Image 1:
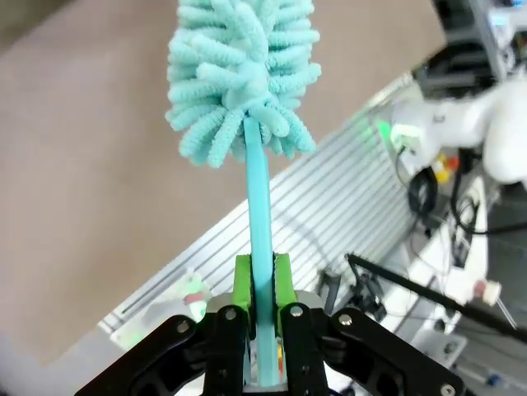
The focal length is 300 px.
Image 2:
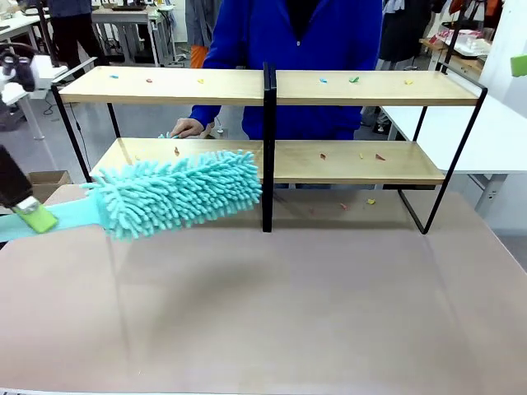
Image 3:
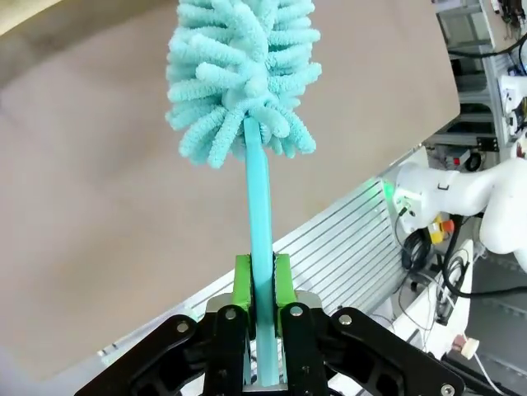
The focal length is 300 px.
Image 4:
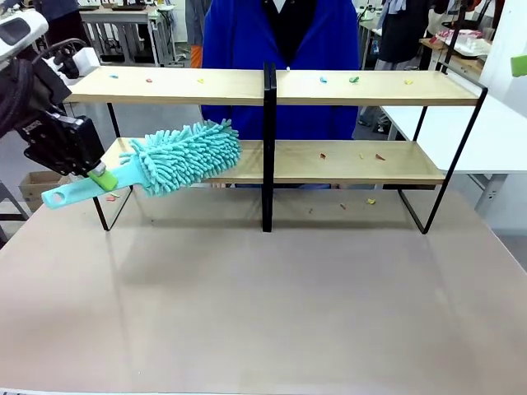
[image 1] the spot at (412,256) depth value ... 84 cm
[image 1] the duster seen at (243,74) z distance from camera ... 12 cm
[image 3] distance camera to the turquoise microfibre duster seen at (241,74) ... 11 cm
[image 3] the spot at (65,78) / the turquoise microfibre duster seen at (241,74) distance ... 33 cm
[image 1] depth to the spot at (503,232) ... 66 cm
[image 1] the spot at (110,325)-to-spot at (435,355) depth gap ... 22 cm
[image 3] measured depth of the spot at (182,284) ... 43 cm
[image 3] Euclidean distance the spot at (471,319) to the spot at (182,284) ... 308 cm
